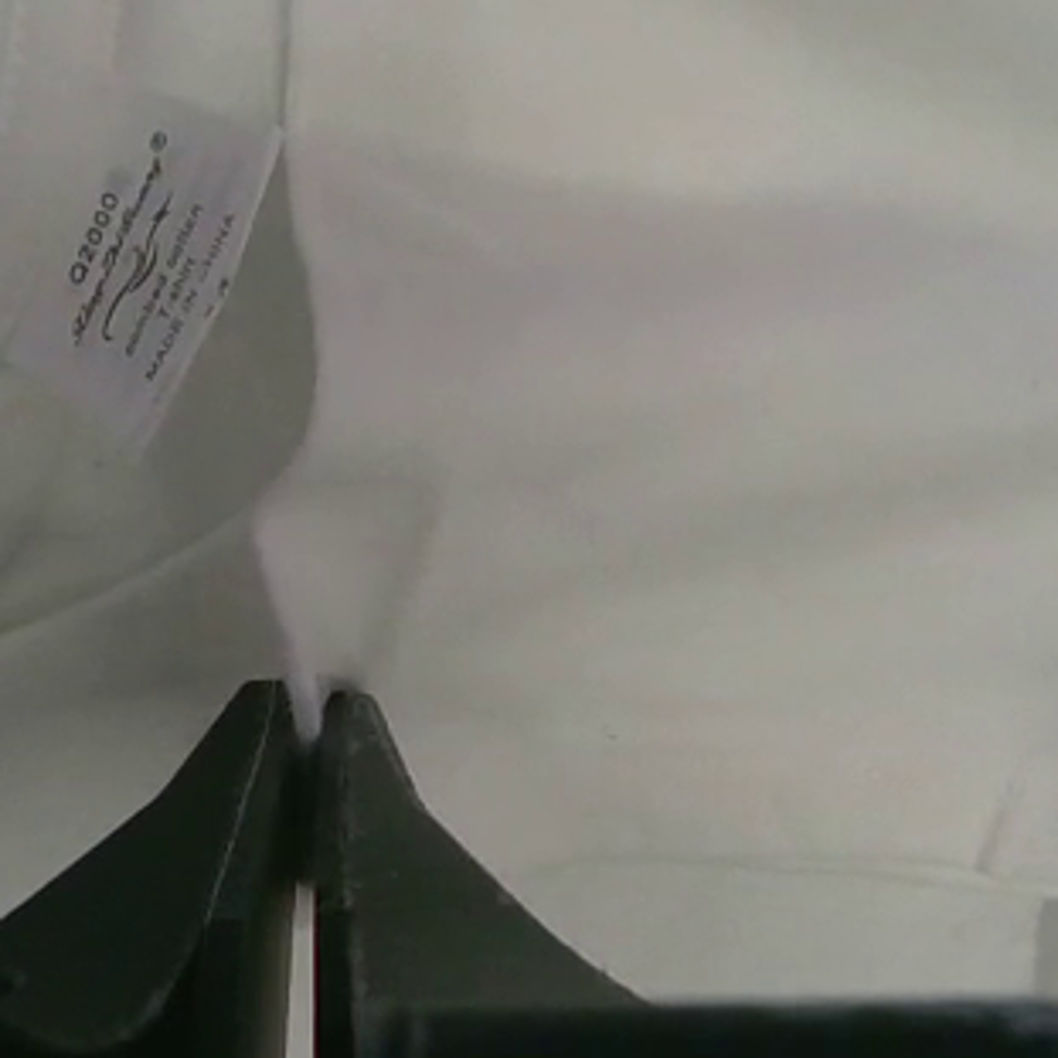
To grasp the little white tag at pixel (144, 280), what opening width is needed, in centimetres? 1.6
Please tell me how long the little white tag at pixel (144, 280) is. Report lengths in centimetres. 3.4
